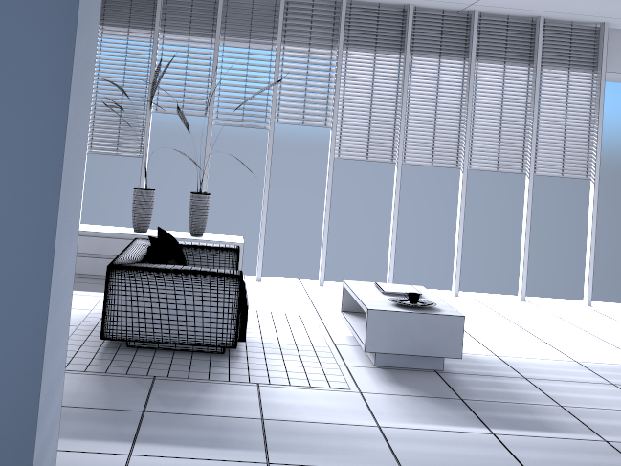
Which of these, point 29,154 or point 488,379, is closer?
point 29,154

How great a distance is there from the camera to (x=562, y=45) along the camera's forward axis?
9146 mm

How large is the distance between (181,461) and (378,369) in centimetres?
216

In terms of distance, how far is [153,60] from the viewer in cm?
859

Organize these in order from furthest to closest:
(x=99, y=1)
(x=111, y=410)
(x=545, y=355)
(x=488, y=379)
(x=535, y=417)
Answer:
1. (x=545, y=355)
2. (x=488, y=379)
3. (x=535, y=417)
4. (x=111, y=410)
5. (x=99, y=1)

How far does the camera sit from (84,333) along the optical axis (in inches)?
235

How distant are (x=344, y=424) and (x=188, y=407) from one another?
2.69ft

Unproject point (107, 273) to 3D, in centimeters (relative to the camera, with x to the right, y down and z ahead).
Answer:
(-130, 25, 549)

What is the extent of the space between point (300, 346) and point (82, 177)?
378 cm

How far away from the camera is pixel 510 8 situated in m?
8.63

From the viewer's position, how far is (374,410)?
485 cm

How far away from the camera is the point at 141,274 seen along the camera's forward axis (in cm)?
552

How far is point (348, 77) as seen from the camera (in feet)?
29.3

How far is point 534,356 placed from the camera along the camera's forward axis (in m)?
6.59

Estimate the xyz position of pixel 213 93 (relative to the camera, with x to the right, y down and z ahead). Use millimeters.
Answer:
(-1009, -1451, 8689)

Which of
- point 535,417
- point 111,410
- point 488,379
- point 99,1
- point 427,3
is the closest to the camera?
point 99,1

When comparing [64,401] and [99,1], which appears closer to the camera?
[99,1]

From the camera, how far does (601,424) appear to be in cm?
499

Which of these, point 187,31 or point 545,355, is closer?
point 545,355

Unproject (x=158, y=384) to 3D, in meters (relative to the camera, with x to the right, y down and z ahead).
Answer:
(-0.86, 0.84, 4.94)

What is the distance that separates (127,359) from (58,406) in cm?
282

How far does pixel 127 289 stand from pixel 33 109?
306 cm

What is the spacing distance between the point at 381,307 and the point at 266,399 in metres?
1.24
